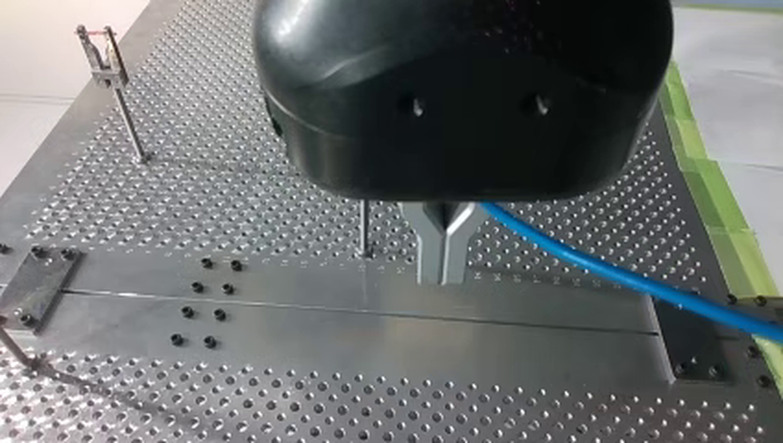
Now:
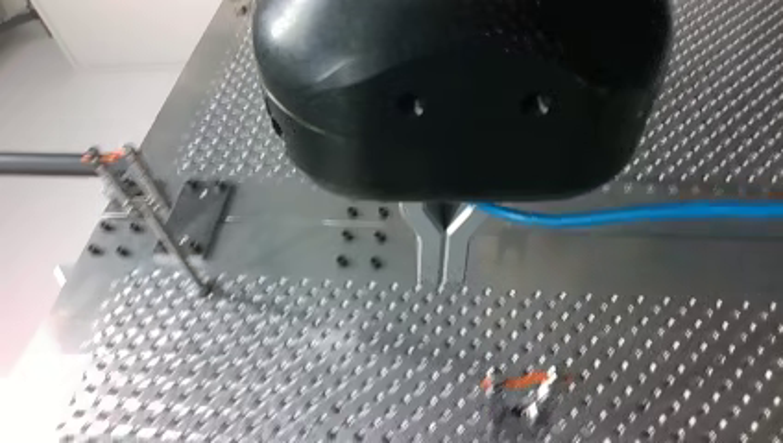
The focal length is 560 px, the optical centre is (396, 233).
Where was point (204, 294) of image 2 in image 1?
[28, 372]
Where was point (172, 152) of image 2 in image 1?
[26, 214]
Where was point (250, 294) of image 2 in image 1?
[77, 372]
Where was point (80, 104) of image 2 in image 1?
out of view
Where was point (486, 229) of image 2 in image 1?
[326, 311]
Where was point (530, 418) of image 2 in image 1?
out of view
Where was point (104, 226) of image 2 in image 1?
out of view
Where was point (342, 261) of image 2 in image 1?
[177, 339]
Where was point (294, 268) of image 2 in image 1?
[128, 345]
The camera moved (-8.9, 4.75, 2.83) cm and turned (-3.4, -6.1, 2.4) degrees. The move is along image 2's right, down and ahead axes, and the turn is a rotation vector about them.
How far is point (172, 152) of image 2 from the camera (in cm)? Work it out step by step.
Match in image 1: (26, 214)
Lens distortion: small
Without the rotation = (26, 214) rotated by (3.4, 6.1, -2.4) degrees = (104, 196)
Parallax in x = 104 - 172 = -68 px
Pixels from centre = 104 - 396 = -292 px
Depth = (focal length * move right - pixels from centre * move ahead) / parallax = (560 * (-8.9) - (-292) * 2.83) / (-68) = (-4984 - (-826.36)) / (-68) = -4157.64 / (-68) = 61.1 cm
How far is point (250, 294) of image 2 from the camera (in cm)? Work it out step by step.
Match in image 1: (77, 372)
Lens distortion: small
Without the rotation = (77, 372) rotated by (3.4, 6.1, -2.4) degrees = (160, 342)
Parallax in x = 160 - 250 = -90 px
Pixels from centre = 160 - 396 = -236 px
Depth = (focal length * move right - pixels from centre * move ahead) / parallax = (560 * (-8.9) - (-236) * 2.83) / (-90) = (-4984 - (-667.88)) / (-90) = -4316.12 / (-90) = 48.0 cm
